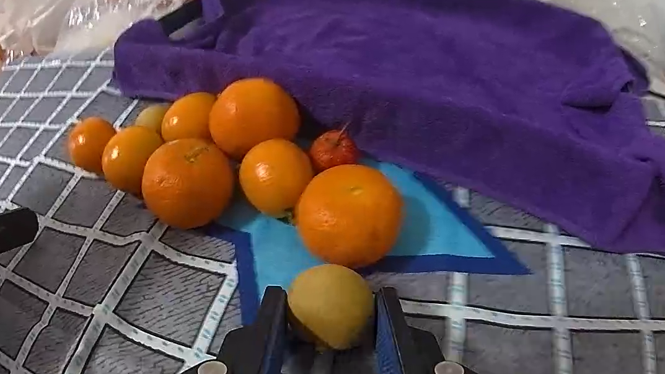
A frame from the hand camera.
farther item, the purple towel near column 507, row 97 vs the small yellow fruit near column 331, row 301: the purple towel
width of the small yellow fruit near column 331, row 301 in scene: 2.5 cm
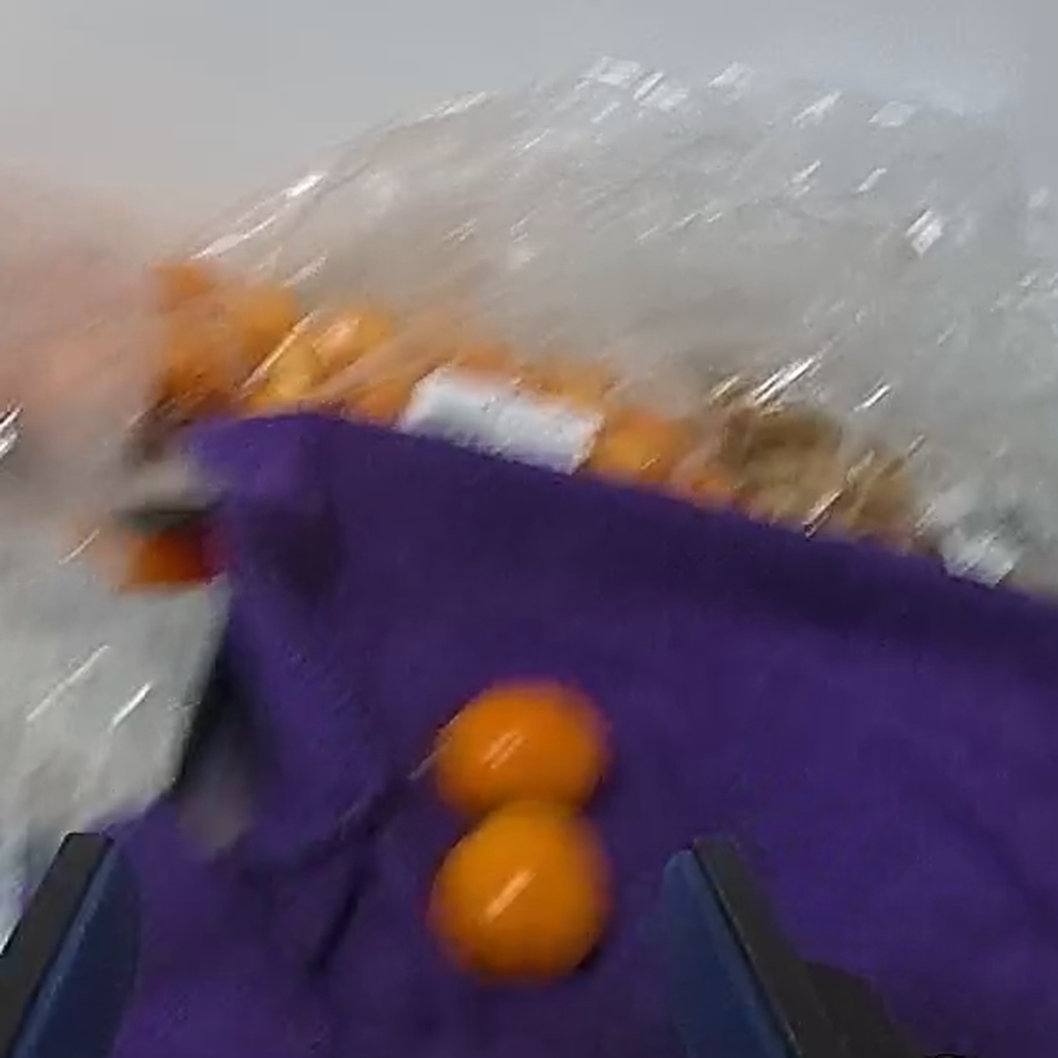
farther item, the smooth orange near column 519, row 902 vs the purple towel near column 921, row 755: the purple towel
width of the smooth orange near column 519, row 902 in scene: 3.4 cm
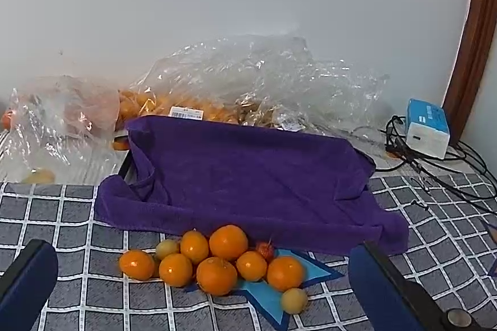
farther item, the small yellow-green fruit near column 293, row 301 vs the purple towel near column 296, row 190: the purple towel
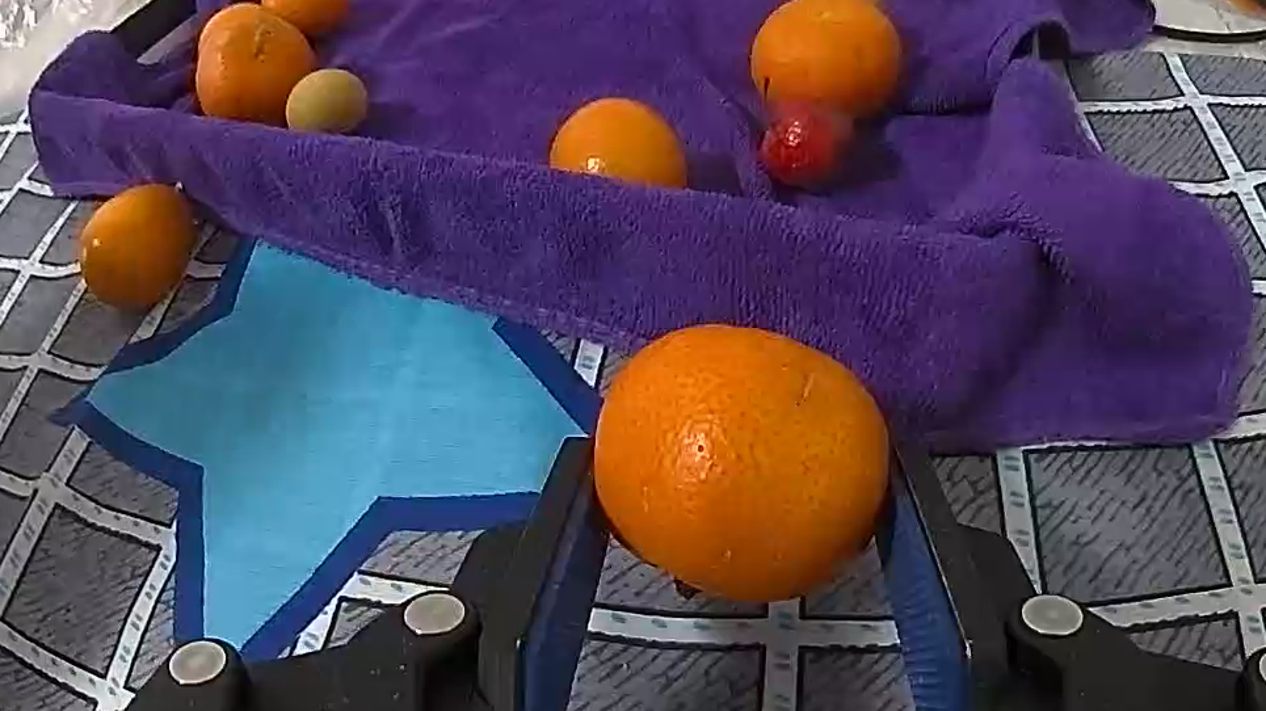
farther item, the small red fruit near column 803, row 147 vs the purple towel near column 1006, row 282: the small red fruit
